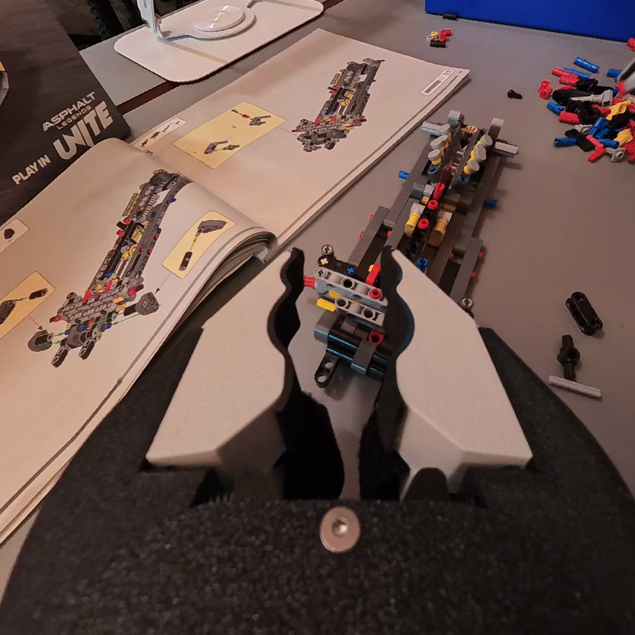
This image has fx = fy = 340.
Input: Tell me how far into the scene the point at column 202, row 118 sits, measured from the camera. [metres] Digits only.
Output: 0.309
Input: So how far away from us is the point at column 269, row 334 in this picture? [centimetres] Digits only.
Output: 9.4
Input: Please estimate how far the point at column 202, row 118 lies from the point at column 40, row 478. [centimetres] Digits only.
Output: 29.1
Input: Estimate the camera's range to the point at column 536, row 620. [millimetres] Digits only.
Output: 42
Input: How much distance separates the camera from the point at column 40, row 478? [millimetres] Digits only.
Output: 181
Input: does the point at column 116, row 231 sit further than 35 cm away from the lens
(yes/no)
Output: no
